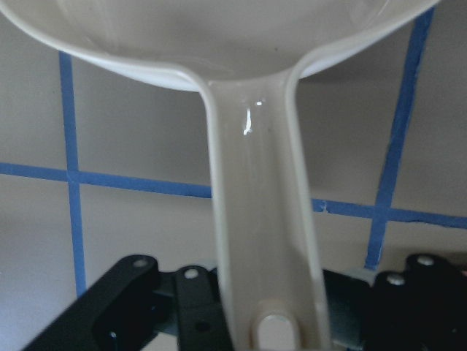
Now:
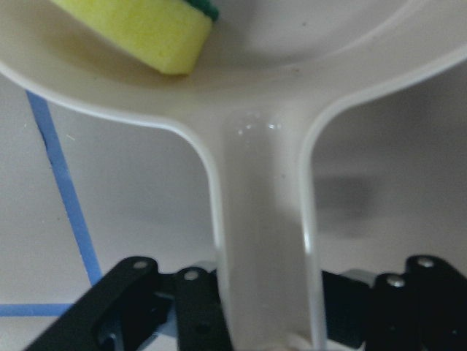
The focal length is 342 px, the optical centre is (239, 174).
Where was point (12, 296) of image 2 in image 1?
[8, 153]
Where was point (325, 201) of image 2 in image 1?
hidden
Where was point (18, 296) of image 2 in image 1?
[13, 154]
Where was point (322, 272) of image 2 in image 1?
on the gripper
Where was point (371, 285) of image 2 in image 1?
on the gripper
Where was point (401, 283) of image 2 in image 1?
on the gripper
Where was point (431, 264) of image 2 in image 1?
on the gripper
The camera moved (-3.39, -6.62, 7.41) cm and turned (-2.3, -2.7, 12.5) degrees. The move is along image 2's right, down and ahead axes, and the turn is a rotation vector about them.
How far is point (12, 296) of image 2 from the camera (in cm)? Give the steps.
Match in image 1: (8, 153)
Lens distortion: small
Corrected for the turn = (8, 153) rotated by (2.3, 2.7, -12.5) degrees = (30, 187)
Parallax in y = 187 - 296 = -109 px
Pixels from centre = 187 - 174 = 13 px
Depth = (focal length * move down - pixels from centre * move ahead) / parallax = (342 * (-6.62) - 13 * 7.41) / (-109) = (-2264.04 - 96.33) / (-109) = -2360.37 / (-109) = 21.7 cm
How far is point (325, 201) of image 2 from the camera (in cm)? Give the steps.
Match in image 1: hidden, so can't triangulate
Depth by eye ~ 17.3 cm
